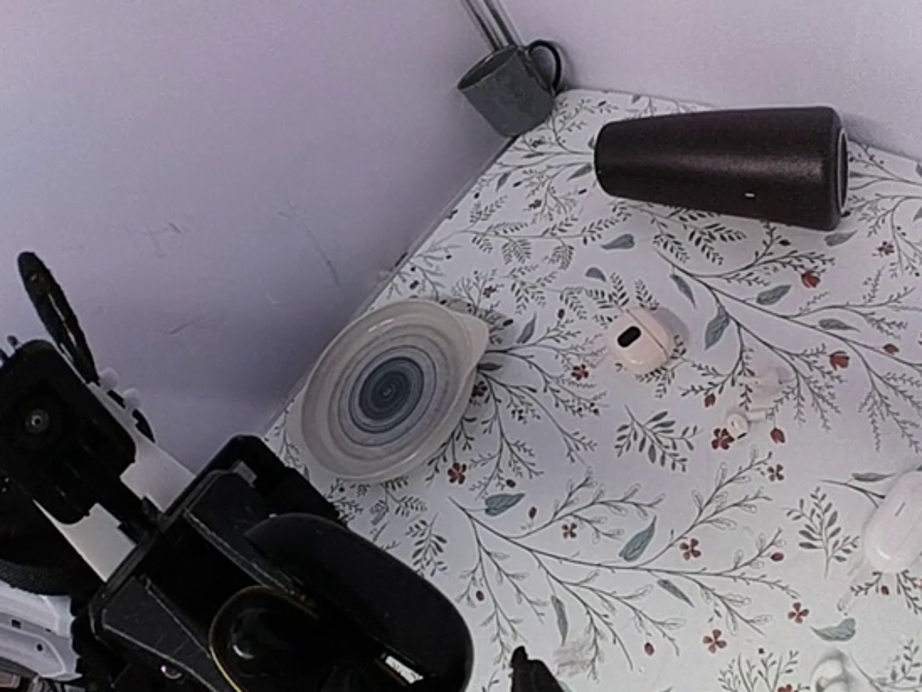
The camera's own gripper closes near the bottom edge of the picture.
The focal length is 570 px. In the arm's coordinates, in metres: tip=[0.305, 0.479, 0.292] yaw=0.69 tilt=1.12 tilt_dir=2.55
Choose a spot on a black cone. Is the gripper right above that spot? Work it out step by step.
Black cone: at (724, 164)
Where the gripper would land: (438, 686)
Gap right in the image ≈ 0.141 m
Gap up in the image ≈ 0.342 m
Image right, in the arm's axes = (cos(yaw), sin(yaw)) = (cos(0.69), sin(0.69)) = (0.771, 0.637)
Image up, in the arm's axes = (-sin(yaw), cos(yaw)) = (-0.637, 0.771)
Move = gap right × image right + gap up × image up = 0.141 × (0.771, 0.637) + 0.342 × (-0.637, 0.771) = (-0.109, 0.353) m
Goal = tip + move = (0.305, 0.479) + (-0.109, 0.353) = (0.196, 0.832) m
Length of the move = √((-0.109)² + 0.353²) = 0.369 m
Lined up (within 0.02 m)? 0.369 ≥ 0.02, so no
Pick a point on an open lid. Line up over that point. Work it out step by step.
Open lid: at (379, 606)
Where the gripper would land: (438, 686)
Gap right in the image ≈ -0.003 m
Gap up in the image ≈ 0.013 m
Image right, in the arm's axes = (cos(yaw), sin(yaw)) = (cos(0.69), sin(0.69)) = (0.771, 0.637)
Image up, in the arm's axes = (-sin(yaw), cos(yaw)) = (-0.637, 0.771)
Move = gap right × image right + gap up × image up = -0.003 × (0.771, 0.637) + 0.013 × (-0.637, 0.771) = (-0.011, 0.008) m
Goal = tip + move = (0.305, 0.479) + (-0.011, 0.008) = (0.294, 0.487) m
Length of the move = √((-0.011)² + 0.008²) = 0.014 m
Already lined up (within 0.02 m)? 0.014 < 0.02, so yes
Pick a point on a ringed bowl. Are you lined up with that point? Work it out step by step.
Ringed bowl: at (387, 391)
Where the gripper would land: (438, 686)
Gap right in the image ≈ -0.201 m
Gap up in the image ≈ 0.290 m
Image right, in the arm's axes = (cos(yaw), sin(yaw)) = (cos(0.69), sin(0.69)) = (0.771, 0.637)
Image up, in the arm's axes = (-sin(yaw), cos(yaw)) = (-0.637, 0.771)
Move = gap right × image right + gap up × image up = -0.201 × (0.771, 0.637) + 0.290 × (-0.637, 0.771) = (-0.340, 0.096) m
Goal = tip + move = (0.305, 0.479) + (-0.340, 0.096) = (-0.035, 0.575) m
Length of the move = √((-0.340)² + 0.096²) = 0.353 m
Lined up (within 0.02 m)? 0.353 ≥ 0.02, so no
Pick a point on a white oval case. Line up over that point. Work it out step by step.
White oval case: at (906, 522)
Where the gripper would land: (438, 686)
Gap right in the image ≈ 0.164 m
Gap up in the image ≈ 0.063 m
Image right, in the arm's axes = (cos(yaw), sin(yaw)) = (cos(0.69), sin(0.69)) = (0.771, 0.637)
Image up, in the arm's axes = (-sin(yaw), cos(yaw)) = (-0.637, 0.771)
Move = gap right × image right + gap up × image up = 0.164 × (0.771, 0.637) + 0.063 × (-0.637, 0.771) = (0.086, 0.153) m
Goal = tip + move = (0.305, 0.479) + (0.086, 0.153) = (0.391, 0.632) m
Length of the move = √(0.086² + 0.153²) = 0.176 m
Already lined up (within 0.02 m)? 0.176 ≥ 0.02, so no
